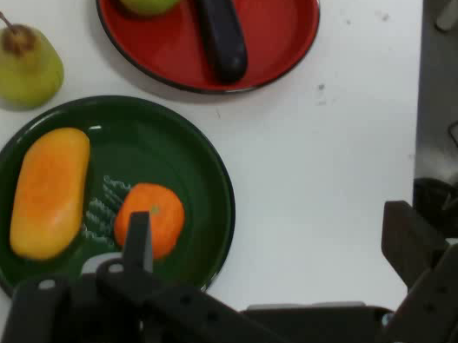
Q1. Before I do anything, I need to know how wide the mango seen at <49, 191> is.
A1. Approx. 5.6 cm

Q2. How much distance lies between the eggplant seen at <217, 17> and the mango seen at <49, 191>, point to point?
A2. Approx. 25.2 cm

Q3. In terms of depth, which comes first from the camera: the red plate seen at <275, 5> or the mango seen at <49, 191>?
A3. The mango

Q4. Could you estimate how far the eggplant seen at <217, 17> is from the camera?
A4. Approx. 54.4 cm

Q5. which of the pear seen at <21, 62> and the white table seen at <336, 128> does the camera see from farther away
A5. The white table

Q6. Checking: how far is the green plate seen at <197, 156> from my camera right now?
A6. Approx. 50.1 cm

